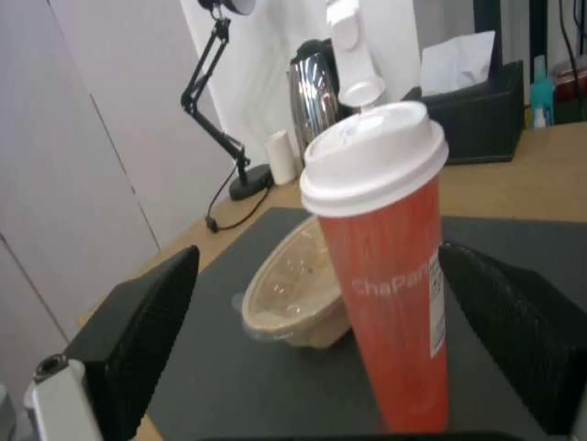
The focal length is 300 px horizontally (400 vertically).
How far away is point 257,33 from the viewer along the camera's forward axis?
3.054ft

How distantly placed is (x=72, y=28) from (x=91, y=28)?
55 millimetres

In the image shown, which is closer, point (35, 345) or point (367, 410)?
point (367, 410)

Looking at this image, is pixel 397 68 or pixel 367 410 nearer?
pixel 367 410

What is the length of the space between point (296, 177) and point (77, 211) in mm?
848

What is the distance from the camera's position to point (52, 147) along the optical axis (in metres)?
1.025

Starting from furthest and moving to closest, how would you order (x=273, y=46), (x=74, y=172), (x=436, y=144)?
(x=74, y=172) > (x=273, y=46) > (x=436, y=144)

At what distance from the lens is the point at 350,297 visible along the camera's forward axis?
19.7 cm

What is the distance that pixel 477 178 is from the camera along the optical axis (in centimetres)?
49.4

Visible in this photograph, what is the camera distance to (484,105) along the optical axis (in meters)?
0.486

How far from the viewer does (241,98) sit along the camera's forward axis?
3.672ft

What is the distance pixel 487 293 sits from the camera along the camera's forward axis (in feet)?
0.312

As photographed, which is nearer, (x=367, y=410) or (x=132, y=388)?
(x=132, y=388)

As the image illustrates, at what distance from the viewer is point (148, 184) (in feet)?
3.925

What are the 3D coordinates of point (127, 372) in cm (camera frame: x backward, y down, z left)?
(-7.8, 3.0, 4.4)

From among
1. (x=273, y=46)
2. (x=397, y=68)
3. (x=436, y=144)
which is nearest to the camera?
(x=436, y=144)

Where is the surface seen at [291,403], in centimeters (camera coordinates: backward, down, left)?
(-30.8, 14.4, 0.3)

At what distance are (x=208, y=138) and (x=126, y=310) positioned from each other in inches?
50.52

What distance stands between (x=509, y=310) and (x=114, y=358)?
0.109 metres

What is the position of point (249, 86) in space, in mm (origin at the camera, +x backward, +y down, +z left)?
(-1061, -357, 161)

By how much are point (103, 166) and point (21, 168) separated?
23.5cm

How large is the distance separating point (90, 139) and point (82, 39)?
0.257 m

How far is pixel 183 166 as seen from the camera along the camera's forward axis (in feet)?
4.130
